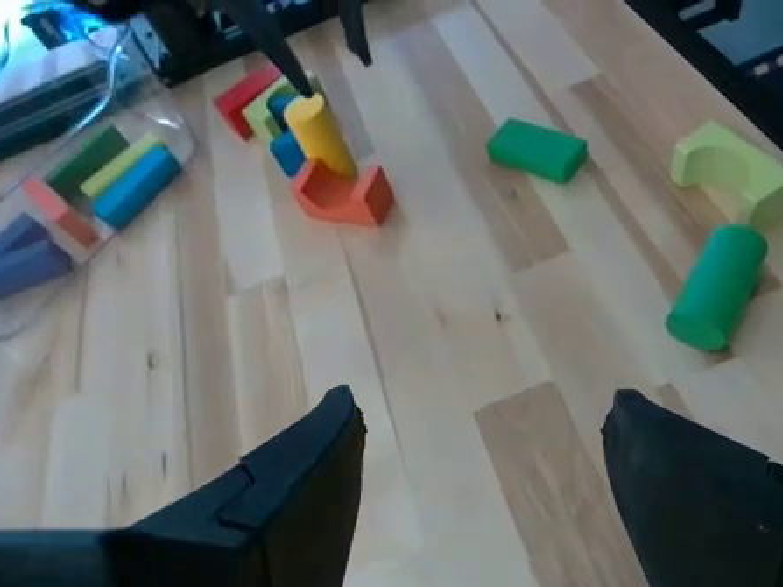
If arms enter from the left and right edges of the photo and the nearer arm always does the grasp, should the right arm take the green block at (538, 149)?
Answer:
yes
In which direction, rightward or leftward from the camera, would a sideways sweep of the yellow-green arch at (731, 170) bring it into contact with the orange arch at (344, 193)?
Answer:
leftward
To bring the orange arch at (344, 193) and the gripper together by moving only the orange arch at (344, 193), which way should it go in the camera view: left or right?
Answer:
right
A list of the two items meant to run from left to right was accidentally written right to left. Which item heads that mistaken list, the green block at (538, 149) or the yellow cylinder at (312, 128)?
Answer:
the green block
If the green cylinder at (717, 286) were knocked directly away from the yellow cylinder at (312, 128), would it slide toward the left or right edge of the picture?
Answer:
right
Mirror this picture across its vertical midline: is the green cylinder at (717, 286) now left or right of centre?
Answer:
left
